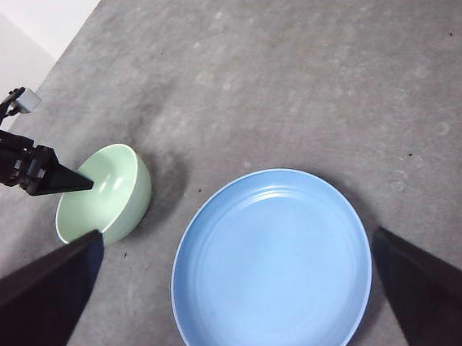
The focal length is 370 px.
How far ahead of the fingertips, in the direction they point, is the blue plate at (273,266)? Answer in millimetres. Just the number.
188

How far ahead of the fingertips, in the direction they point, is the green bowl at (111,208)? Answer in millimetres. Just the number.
334

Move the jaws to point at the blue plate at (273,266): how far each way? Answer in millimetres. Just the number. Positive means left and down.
(-35, +161)

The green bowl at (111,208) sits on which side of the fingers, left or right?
left

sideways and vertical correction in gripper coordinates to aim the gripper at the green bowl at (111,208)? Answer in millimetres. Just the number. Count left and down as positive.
(+172, +180)

